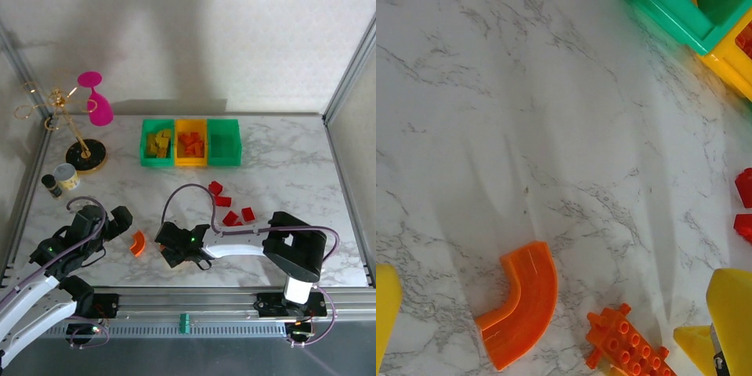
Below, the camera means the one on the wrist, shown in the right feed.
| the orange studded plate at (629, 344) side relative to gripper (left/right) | right |
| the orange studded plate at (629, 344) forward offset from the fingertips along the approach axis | 0.08m |
